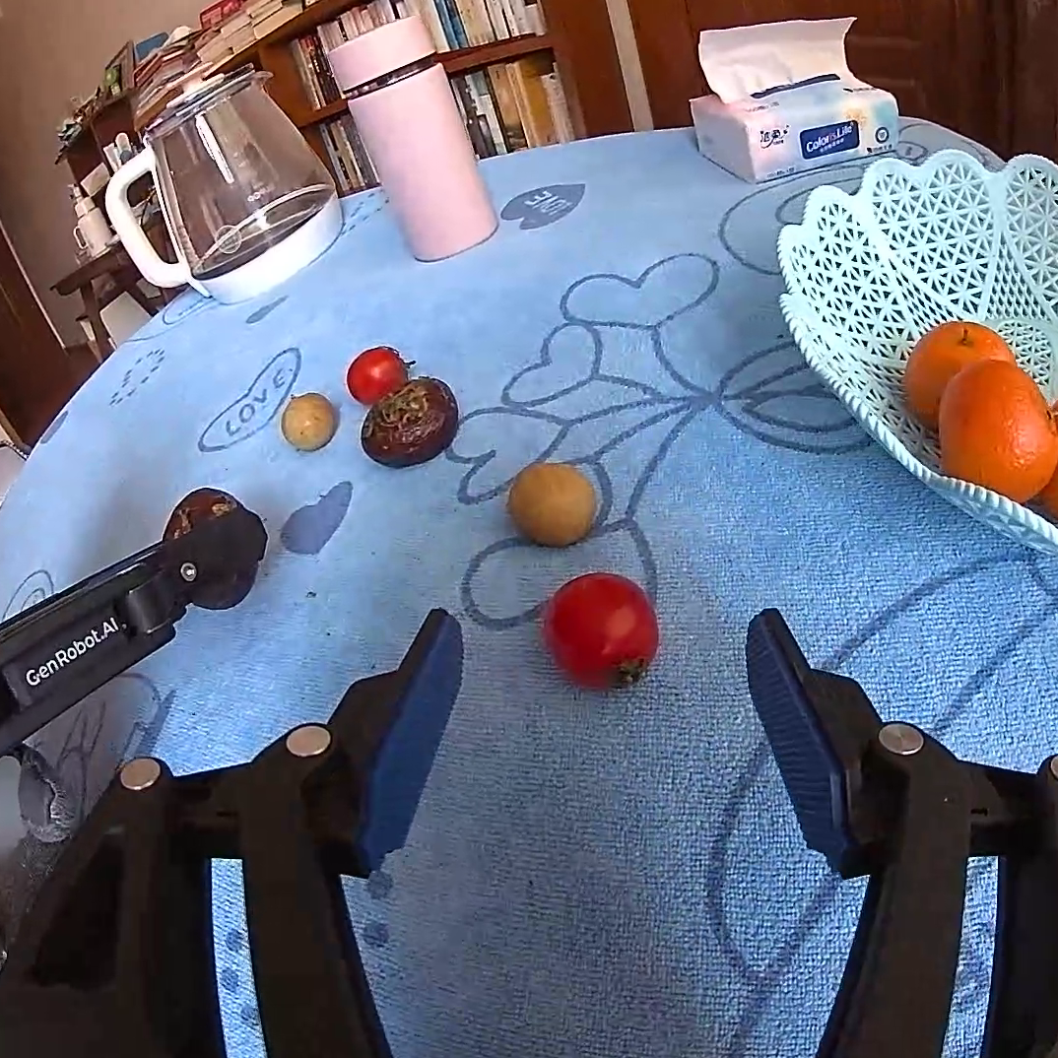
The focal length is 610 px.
Q: If a cord tied at the lens exactly reached the tissue pack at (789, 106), would it be too short for the red tomato at (597, 623)?
A: no
Q: Using the usual image convention with the origin at the top-left corner, which has a smaller row index: the tissue pack or the red tomato at (597, 623)?
A: the tissue pack
Q: Suppose a caption reads 'the red tomato at (597, 623) appears on the right side of the tissue pack'. Is the caption in error?
A: yes
Q: To close the gap between the red tomato at (597, 623) and the tissue pack by moving only the red tomato at (597, 623), which way should the arm slide it in the image, left or right?
A: right
Q: Counting pixel rows from the top of the image, which of the red tomato at (597, 623) or the tissue pack has the higher row index?
A: the red tomato
Q: Which wording, closer to or farther from, turns 'the red tomato at (597, 623) is ___ the lens than the tissue pack' into an incorrect statement?
A: farther from
